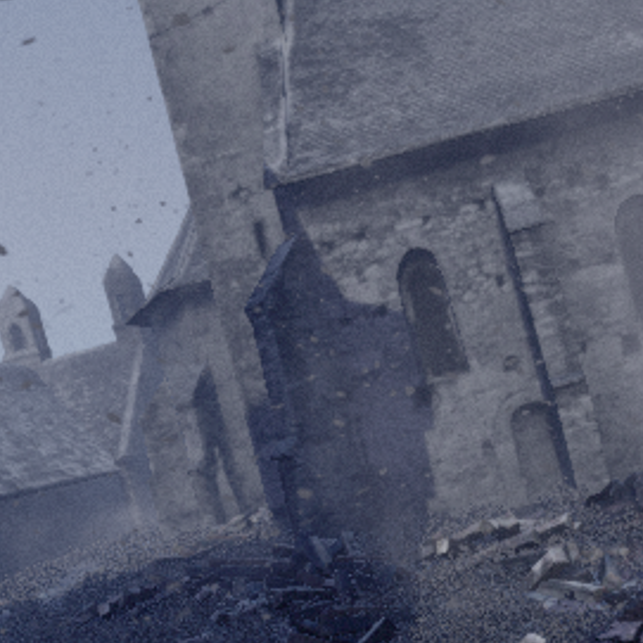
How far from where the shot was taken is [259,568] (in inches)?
494

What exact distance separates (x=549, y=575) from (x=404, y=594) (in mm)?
1635

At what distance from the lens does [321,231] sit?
15493mm

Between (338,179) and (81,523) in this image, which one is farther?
(81,523)

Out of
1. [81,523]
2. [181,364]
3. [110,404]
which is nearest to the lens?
[181,364]

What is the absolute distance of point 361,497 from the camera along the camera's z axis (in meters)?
14.6

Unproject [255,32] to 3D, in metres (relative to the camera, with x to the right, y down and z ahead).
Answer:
(-1.28, -6.39, 18.83)

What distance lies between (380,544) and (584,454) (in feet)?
13.0

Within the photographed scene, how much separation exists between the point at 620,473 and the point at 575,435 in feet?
6.60

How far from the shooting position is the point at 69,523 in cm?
2835

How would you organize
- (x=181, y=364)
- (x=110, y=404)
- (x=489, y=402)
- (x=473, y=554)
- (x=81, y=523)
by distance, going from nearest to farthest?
(x=473, y=554)
(x=489, y=402)
(x=181, y=364)
(x=81, y=523)
(x=110, y=404)

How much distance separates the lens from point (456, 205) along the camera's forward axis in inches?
590

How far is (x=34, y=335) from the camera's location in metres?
41.5

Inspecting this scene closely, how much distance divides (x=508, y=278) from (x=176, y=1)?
10.3 meters

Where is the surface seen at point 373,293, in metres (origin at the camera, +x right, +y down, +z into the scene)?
(1.12, -0.50, 15.16)

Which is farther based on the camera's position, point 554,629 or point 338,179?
point 338,179

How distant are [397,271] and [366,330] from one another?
4.30 feet

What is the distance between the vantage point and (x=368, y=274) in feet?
49.9

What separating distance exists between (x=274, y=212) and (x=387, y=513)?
296 inches

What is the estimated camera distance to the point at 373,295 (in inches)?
597

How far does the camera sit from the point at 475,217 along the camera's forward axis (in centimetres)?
1488

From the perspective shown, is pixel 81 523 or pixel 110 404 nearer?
pixel 81 523

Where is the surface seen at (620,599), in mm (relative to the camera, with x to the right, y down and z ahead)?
(2742, 2536, 6344)
